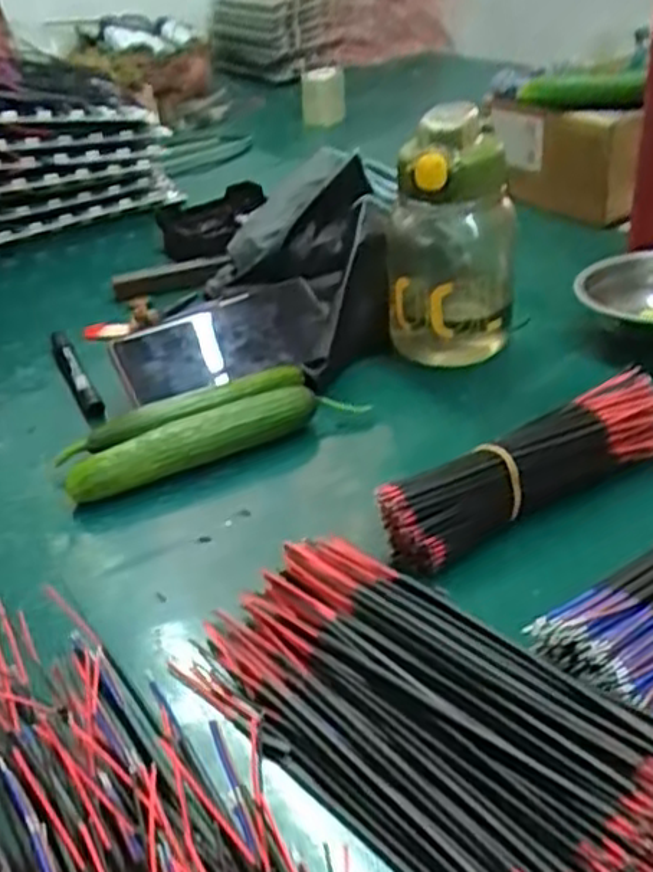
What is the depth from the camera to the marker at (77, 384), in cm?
67.9
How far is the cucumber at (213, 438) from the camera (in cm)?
56.6
